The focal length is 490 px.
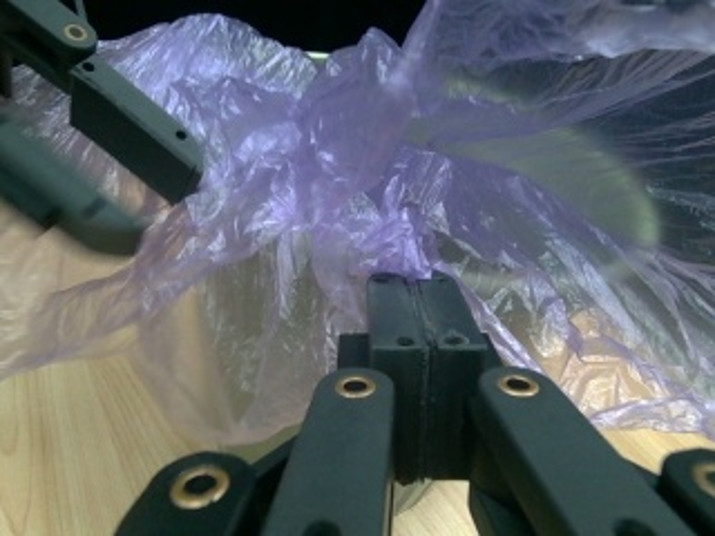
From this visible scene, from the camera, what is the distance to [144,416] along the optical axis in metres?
0.298

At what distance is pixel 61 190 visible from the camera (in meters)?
0.109

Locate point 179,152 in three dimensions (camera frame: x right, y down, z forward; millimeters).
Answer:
(-42, -28, 116)

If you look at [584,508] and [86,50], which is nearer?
[584,508]

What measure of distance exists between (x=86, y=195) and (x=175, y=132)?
0.025 meters

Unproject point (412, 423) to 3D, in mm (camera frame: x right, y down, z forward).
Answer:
(9, 25, 79)

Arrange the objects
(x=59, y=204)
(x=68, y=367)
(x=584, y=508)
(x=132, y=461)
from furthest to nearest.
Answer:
(x=68, y=367)
(x=132, y=461)
(x=59, y=204)
(x=584, y=508)

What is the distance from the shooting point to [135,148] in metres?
0.121

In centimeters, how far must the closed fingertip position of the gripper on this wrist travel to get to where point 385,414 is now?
5.0

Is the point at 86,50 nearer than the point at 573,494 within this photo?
No

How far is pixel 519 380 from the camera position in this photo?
0.236 ft

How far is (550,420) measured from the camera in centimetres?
6.2

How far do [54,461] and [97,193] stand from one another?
0.224 m

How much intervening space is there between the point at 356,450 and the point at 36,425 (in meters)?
0.298

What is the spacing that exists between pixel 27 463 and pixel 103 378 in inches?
2.47

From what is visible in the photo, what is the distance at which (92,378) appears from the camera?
1.021 ft

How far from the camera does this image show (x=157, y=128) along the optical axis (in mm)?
125

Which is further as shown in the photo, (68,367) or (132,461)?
(68,367)

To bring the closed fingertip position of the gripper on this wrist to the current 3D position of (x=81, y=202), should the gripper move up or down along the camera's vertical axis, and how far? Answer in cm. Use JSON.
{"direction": "up", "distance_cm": 2.4}

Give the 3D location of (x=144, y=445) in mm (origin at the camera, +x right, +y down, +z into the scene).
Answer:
(-125, 104, 283)

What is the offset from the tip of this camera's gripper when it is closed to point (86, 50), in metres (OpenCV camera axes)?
(-0.082, -0.066, 0.016)

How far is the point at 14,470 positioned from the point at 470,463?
0.924 feet

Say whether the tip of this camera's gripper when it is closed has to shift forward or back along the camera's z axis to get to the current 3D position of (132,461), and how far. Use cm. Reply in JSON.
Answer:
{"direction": "forward", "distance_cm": 16.2}

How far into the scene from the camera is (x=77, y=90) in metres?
0.127

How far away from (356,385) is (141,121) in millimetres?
95

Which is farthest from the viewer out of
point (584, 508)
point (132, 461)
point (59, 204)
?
point (132, 461)

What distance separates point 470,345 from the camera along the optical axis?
8.1cm
